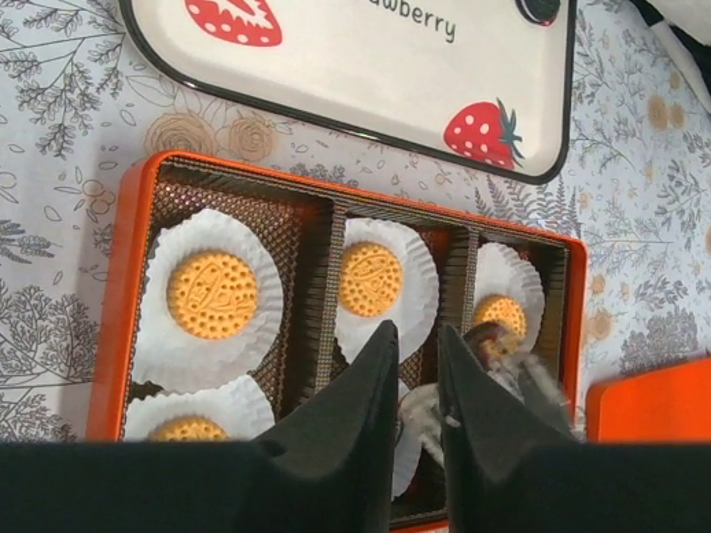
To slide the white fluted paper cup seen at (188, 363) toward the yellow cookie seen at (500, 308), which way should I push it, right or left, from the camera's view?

right

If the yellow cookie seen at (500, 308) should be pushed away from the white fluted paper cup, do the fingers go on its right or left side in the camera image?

left

